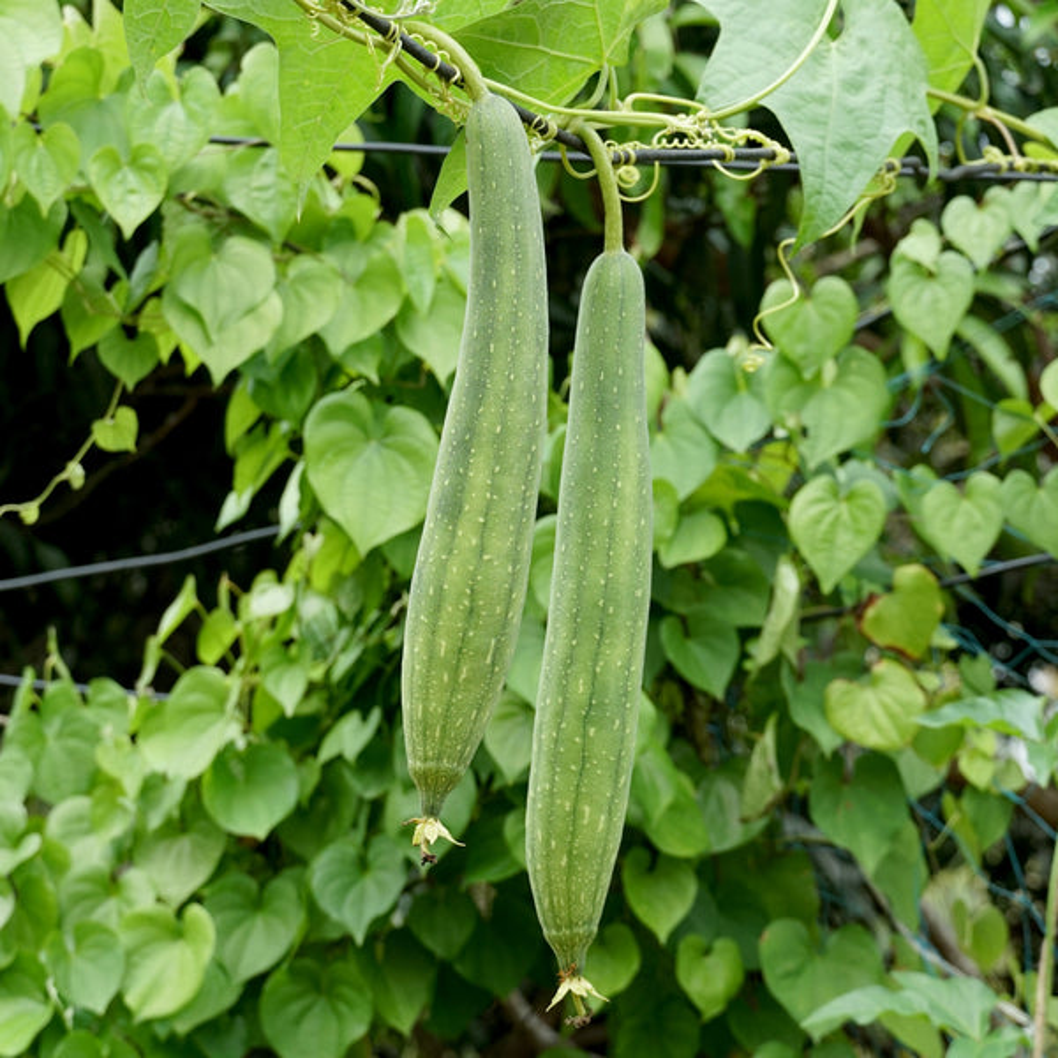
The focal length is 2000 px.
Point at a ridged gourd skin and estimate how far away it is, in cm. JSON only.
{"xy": [482, 471], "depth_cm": 83.6}
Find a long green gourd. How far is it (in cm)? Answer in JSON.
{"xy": [589, 618], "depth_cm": 85.7}
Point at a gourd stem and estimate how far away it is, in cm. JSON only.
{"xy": [605, 187], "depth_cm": 90.6}
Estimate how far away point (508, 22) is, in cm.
100.4
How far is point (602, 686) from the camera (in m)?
0.852
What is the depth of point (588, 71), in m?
1.010
